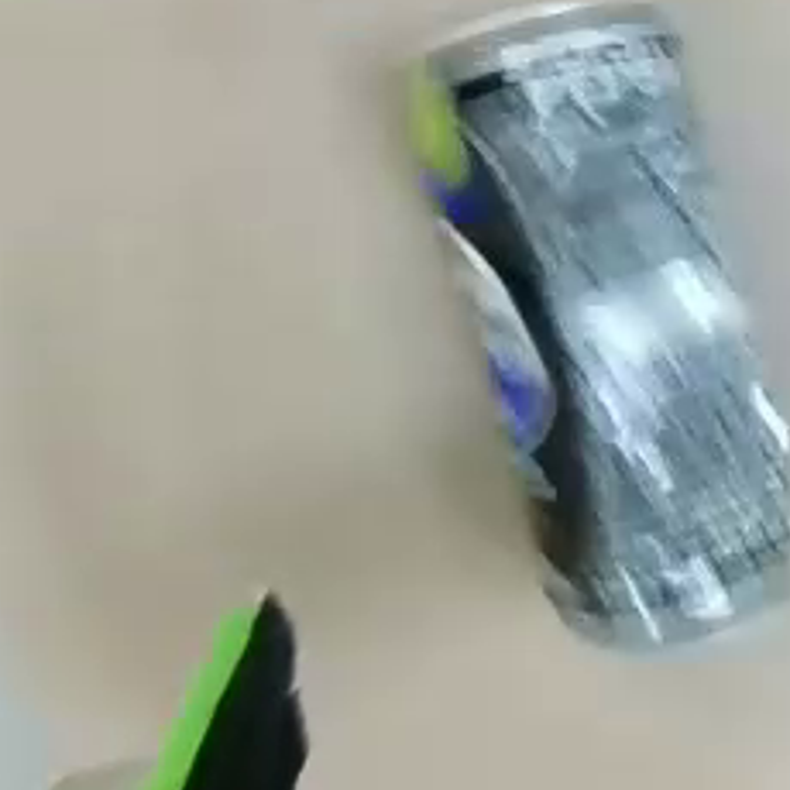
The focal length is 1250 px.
How far should the jaws open to grab the dark can at (x=606, y=317)? -> 4.8cm.
Estimate the physical length of the dark can at (x=606, y=317) from the picture. -> 11.8cm.
How far from the camera would you say the dark can at (x=606, y=317) is? -> 22.0cm.
